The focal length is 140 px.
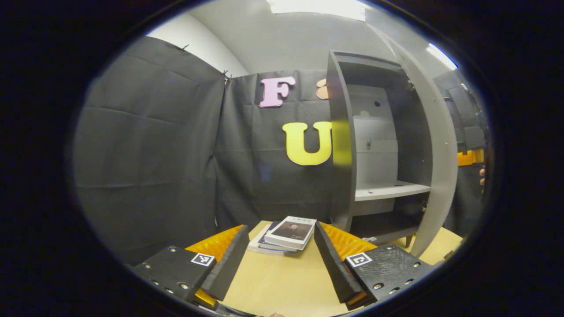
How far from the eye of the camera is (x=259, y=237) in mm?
609

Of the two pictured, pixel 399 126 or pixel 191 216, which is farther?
pixel 191 216

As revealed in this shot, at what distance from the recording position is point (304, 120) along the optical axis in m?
0.94

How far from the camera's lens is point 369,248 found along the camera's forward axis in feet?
0.25

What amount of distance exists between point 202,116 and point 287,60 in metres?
2.07

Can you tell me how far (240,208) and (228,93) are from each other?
1062mm

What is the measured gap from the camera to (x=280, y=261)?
1.484 ft

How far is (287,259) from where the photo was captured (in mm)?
461

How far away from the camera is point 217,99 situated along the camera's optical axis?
0.96m

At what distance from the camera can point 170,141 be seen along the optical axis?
0.60 meters

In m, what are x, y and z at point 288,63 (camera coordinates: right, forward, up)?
(0.143, 1.991, 2.006)

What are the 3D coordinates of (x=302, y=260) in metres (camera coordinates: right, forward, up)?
(0.094, 0.454, -0.487)

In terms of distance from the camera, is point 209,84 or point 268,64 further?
point 268,64

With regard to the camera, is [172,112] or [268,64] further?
[268,64]

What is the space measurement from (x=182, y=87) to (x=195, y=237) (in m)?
1.10

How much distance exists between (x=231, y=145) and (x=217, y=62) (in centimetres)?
142.1

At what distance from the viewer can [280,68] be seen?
213.7 centimetres
